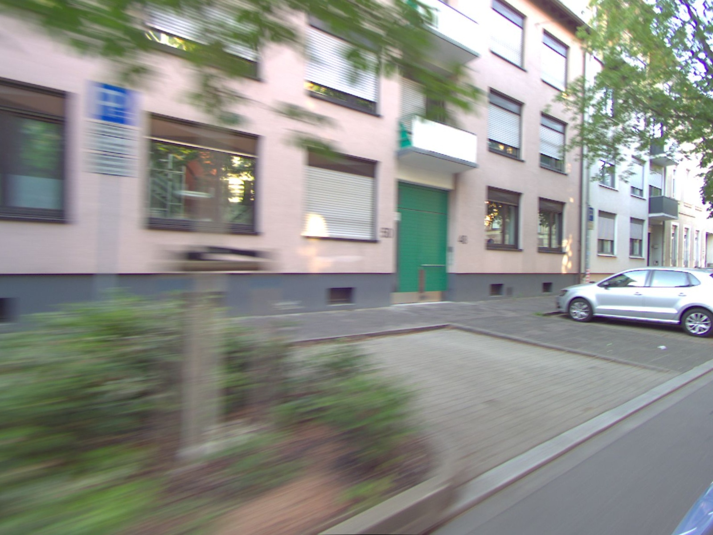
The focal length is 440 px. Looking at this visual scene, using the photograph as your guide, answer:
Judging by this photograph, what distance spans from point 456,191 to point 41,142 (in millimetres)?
9851

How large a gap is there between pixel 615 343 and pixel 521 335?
1577 millimetres

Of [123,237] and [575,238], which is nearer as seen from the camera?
[123,237]

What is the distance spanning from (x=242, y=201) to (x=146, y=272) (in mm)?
2515

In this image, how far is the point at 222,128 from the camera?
3.01m

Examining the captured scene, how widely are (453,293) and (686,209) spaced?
886 inches

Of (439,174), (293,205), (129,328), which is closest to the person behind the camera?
(129,328)

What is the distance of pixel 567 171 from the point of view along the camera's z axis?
1687cm

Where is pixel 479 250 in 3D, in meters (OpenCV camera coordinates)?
(3.81, -0.51, 13.53)

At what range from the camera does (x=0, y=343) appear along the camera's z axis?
3526mm

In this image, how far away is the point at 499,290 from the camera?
48.1 ft

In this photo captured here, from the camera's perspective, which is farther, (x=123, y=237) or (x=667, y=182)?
(x=667, y=182)

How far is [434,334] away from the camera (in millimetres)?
8354

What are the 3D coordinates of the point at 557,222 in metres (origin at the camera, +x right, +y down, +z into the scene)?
(8.14, -1.74, 17.65)

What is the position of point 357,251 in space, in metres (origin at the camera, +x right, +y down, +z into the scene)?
(0.02, -0.37, 10.57)

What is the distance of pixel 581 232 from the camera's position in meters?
17.7

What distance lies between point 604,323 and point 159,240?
10009 millimetres

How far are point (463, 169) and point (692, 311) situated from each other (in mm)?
6538

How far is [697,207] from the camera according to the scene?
91.9 feet

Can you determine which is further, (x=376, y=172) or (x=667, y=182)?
(x=667, y=182)

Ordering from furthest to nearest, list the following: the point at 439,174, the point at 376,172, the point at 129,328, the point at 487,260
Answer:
the point at 487,260, the point at 439,174, the point at 376,172, the point at 129,328

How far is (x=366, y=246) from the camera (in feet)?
35.4

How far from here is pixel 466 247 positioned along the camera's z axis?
13.2m
